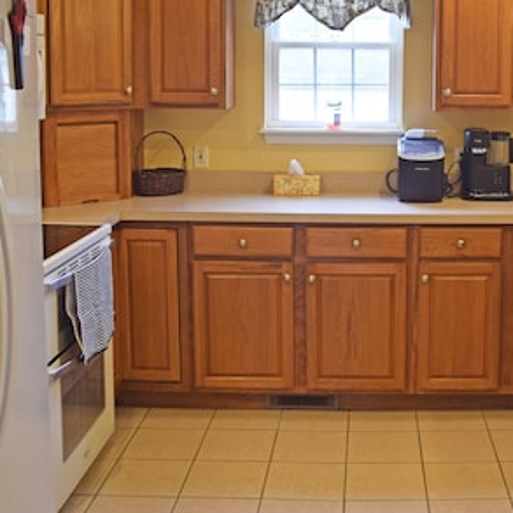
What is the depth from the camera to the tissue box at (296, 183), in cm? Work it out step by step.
Edges: (271, 185), (321, 185)
Real size parallel to the image plane ≈ 23.8 cm
Apparent size = 321 - 271 = 50 px
Focal length ≈ 840 px
Depth = focal length × real size / apparent size = 840 × 23.8 / 50 = 399.8 cm
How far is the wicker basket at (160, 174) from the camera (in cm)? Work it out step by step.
Edges: (159, 129), (159, 196)
Real size parallel to the image plane ≈ 31.0 cm
Apparent size = 196 - 129 = 67 px
Depth = focal length × real size / apparent size = 840 × 31.0 / 67 = 388.7 cm
